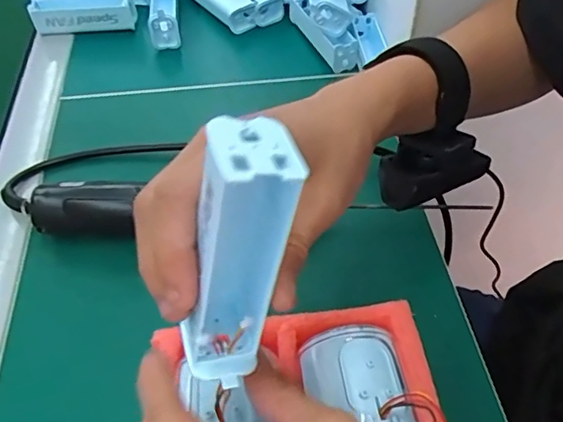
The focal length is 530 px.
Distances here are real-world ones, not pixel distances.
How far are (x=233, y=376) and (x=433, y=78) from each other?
18.2cm

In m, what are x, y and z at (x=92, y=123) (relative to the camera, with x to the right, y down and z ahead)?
(-0.178, -0.082, 0.501)

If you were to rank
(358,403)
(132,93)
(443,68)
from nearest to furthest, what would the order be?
1. (358,403)
2. (443,68)
3. (132,93)

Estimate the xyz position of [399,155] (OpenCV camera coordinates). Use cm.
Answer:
(7.0, -3.3, 31.1)

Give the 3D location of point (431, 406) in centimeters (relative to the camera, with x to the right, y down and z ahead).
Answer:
(6.3, 8.2, 22.1)

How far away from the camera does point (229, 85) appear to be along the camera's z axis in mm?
506

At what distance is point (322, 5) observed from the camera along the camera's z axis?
1.578 feet

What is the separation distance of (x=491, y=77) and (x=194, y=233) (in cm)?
23.5

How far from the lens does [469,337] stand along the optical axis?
1.106 ft

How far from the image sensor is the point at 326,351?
261mm

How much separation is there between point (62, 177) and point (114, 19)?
0.700ft

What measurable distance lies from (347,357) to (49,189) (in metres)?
0.241

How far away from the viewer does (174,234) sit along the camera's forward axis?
18.1 centimetres

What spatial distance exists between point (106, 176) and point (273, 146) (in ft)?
1.061

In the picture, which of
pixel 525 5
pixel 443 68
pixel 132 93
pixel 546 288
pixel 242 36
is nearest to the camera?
pixel 443 68

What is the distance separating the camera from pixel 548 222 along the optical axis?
0.572 m

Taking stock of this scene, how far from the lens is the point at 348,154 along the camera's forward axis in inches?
8.92

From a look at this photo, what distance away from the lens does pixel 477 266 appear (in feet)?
1.783

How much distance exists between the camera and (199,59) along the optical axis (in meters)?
0.540

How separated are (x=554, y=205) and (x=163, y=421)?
0.517 metres

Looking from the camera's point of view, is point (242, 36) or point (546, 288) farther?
point (242, 36)

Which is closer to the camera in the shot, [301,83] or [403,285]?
[403,285]

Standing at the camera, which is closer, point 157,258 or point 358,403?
point 157,258
